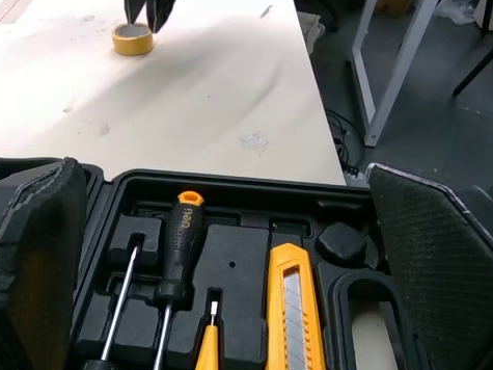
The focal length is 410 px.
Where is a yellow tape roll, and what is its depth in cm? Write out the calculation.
Location: (132, 38)
Edge pixels: (112, 40), (152, 40)
Size in pixels = 152 − 112 = 40 px
Real size ≈ 4.5 cm
Depth = focal length × real size ÷ size in pixels = 410 × 4.5 ÷ 40 = 46.1 cm
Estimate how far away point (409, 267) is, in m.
0.08
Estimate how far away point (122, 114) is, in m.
0.39
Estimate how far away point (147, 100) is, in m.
0.41
